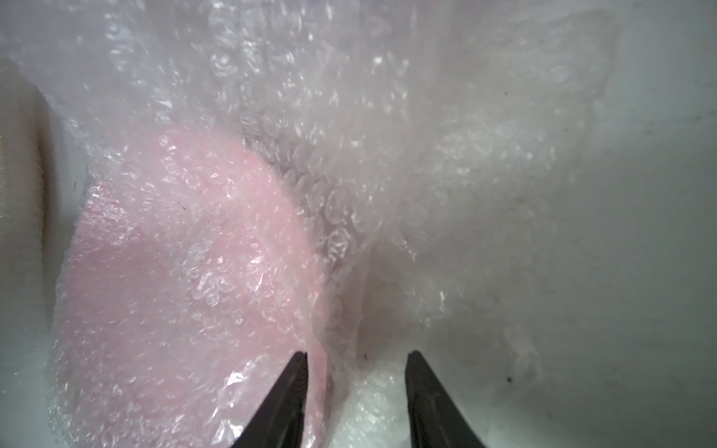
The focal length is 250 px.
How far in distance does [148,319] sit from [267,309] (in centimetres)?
9.1

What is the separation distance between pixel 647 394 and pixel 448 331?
0.212 feet

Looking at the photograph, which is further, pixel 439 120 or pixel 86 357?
pixel 86 357

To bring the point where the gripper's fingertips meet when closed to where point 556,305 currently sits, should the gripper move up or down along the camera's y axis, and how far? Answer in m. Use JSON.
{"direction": "up", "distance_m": 0.021}

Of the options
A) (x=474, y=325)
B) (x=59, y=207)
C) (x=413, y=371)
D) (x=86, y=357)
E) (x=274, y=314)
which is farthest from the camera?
(x=59, y=207)

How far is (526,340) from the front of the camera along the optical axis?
9.8 cm

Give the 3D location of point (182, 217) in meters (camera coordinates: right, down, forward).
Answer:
(-0.101, -0.002, 0.146)

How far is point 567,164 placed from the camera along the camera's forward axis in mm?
94

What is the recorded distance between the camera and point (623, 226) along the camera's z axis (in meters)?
0.088

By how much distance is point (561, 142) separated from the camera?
0.095 meters

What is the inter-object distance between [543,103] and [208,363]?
200 millimetres

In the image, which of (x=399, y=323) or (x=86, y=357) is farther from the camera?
(x=86, y=357)

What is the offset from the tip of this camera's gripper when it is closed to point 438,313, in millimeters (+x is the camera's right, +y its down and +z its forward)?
(35, -13, 16)

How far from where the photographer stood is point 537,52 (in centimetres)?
9.8

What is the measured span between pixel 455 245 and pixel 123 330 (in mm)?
211

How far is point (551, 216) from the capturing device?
9.6 centimetres

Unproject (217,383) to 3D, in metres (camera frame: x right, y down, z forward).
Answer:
(-0.076, 0.083, 0.138)

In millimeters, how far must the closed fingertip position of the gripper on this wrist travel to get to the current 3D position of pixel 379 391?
37

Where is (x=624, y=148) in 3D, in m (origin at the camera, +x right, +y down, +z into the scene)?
(0.095, -0.024, 0.088)

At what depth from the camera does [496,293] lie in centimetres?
10.2

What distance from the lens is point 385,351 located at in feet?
0.391

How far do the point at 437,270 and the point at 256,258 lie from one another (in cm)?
9.1

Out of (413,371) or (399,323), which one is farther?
(399,323)

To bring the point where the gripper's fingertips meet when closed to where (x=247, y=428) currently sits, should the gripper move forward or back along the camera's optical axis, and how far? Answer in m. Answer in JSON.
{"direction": "back", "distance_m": 0.033}

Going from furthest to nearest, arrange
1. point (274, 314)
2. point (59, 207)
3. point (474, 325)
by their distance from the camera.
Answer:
point (59, 207)
point (274, 314)
point (474, 325)

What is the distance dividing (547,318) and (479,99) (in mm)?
86

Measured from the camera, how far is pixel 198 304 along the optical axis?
14.5 centimetres
